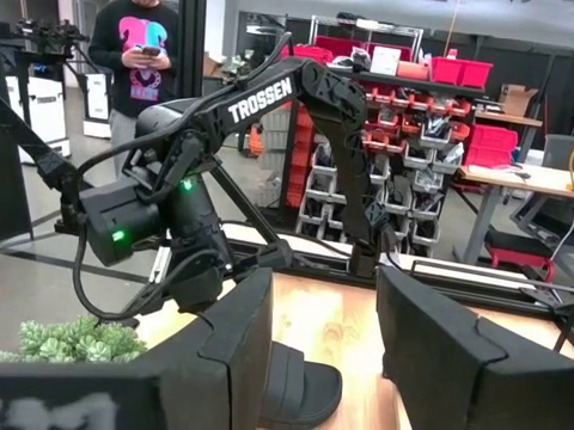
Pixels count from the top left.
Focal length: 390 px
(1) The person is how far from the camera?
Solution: 169 cm
